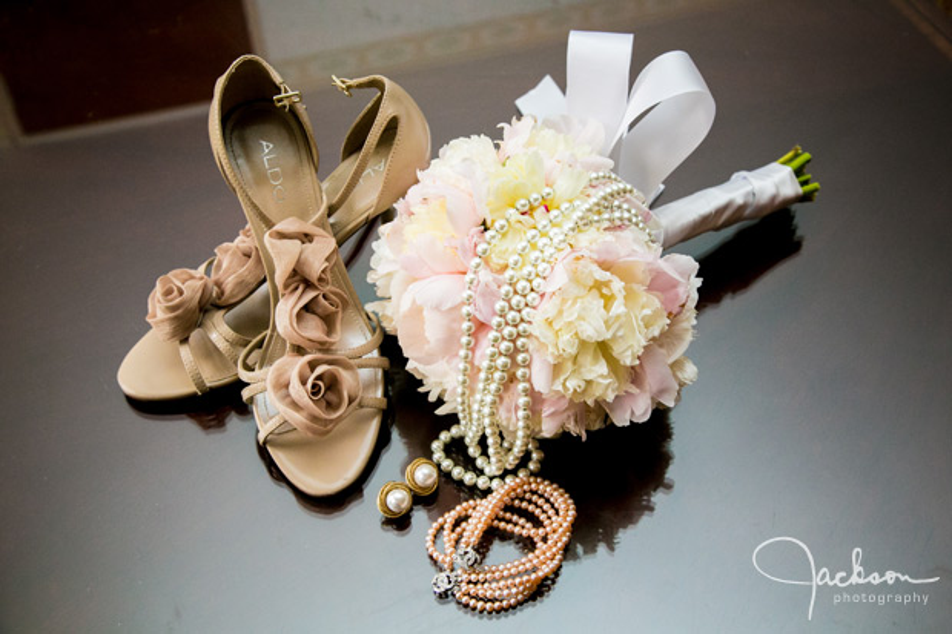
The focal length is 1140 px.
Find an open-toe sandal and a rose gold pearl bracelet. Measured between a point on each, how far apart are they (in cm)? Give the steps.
Open-toe sandal: pixel (301, 286), depth ≈ 64.8 cm
Rose gold pearl bracelet: pixel (513, 519), depth ≈ 62.5 cm
Offset across the image ≈ 17.6 cm
Depth offset = 64.8 − 62.5 = 2.3 cm
Total distance = √(offset across the image² + depth offset²) = √(17.6² + 2.3²) = 17.7 cm
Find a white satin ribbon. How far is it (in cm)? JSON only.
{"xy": [616, 106], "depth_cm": 71.3}
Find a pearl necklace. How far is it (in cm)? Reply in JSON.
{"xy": [519, 326], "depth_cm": 58.2}
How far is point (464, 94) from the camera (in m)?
0.871
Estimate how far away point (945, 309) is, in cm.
73.1
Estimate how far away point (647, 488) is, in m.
0.640
